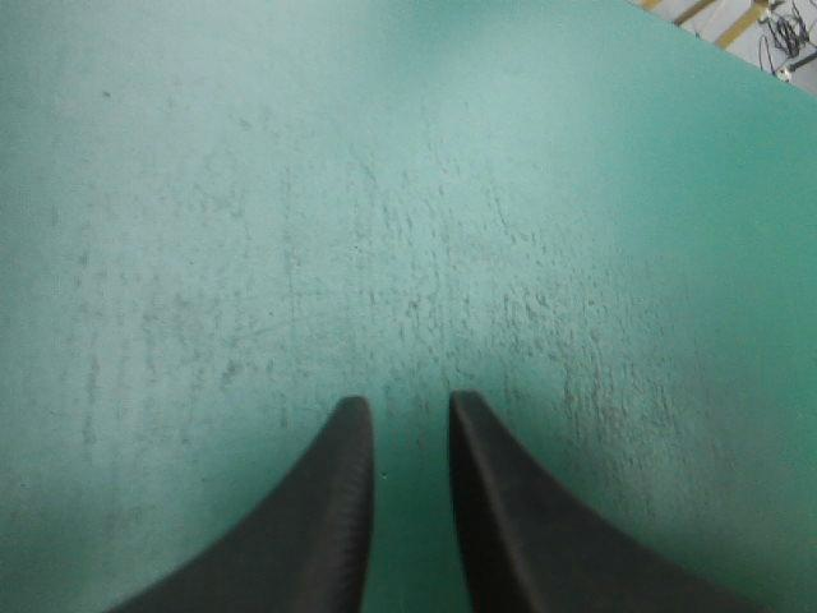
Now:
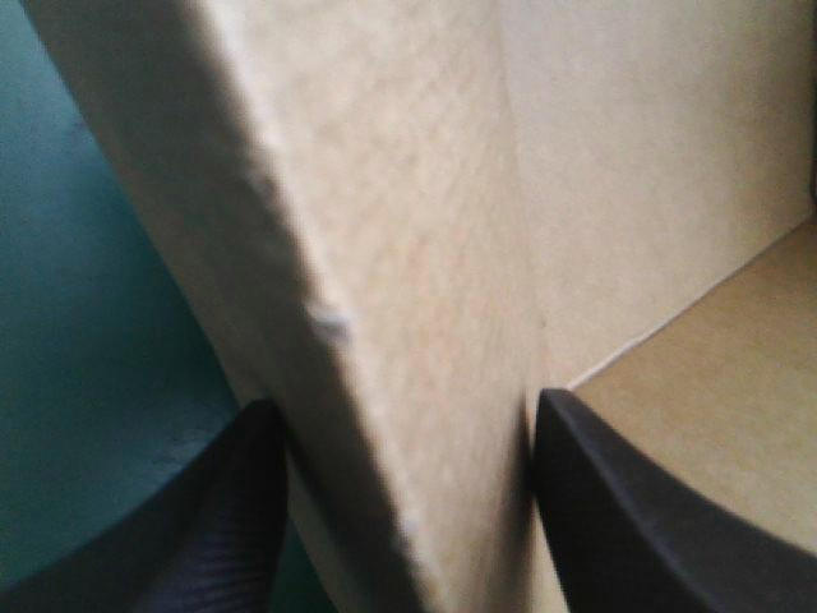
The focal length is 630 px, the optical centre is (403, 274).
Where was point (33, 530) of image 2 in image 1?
out of view
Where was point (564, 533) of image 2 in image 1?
on the gripper
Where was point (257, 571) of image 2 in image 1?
on the gripper
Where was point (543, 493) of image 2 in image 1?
on the gripper
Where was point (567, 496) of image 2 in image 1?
on the gripper
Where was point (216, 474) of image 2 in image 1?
on the gripper
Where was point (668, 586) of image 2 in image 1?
on the gripper
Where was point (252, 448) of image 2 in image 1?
on the gripper
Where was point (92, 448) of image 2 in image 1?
out of view
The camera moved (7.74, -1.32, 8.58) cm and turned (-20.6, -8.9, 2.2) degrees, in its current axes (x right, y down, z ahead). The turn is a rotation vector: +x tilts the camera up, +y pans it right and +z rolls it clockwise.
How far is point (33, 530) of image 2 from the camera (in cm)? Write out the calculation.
In image 1: out of view, so can't triangulate
Depth: about 20.3 cm
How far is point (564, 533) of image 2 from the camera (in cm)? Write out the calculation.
In image 1: it moves with the camera, so can't triangulate
Depth: about 10.2 cm
